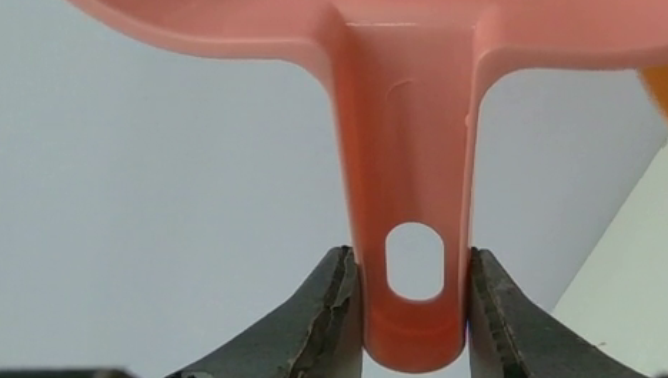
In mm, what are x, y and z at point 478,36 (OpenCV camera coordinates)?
(24, -25, 100)

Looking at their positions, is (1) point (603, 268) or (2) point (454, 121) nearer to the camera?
(2) point (454, 121)

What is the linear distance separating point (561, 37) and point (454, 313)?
59 mm

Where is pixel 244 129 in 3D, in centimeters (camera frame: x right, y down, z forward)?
(-6.0, -4.1, 44.2)

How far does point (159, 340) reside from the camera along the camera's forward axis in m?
0.540

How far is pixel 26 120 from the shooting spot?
0.437 metres

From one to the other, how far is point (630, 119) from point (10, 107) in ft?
1.440

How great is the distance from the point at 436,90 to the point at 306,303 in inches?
1.67

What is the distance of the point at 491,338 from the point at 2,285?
50.0 cm

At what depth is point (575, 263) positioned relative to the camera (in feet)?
1.761

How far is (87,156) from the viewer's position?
0.451 meters

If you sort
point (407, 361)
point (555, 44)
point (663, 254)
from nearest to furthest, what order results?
point (555, 44) → point (407, 361) → point (663, 254)

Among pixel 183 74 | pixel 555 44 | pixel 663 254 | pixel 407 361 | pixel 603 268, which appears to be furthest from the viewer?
pixel 603 268

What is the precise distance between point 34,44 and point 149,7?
1.120 feet

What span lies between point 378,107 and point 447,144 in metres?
0.014

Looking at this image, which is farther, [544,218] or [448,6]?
[544,218]

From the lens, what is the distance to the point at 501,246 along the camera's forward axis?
515mm

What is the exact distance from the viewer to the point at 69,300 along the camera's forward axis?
515 millimetres

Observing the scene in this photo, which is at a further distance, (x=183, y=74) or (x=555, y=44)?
(x=183, y=74)

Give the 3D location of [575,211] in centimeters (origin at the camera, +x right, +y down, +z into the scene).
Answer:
(20.5, 1.9, 50.2)

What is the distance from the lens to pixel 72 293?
1.680ft

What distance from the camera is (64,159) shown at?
1.482 ft

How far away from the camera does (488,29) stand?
0.328ft
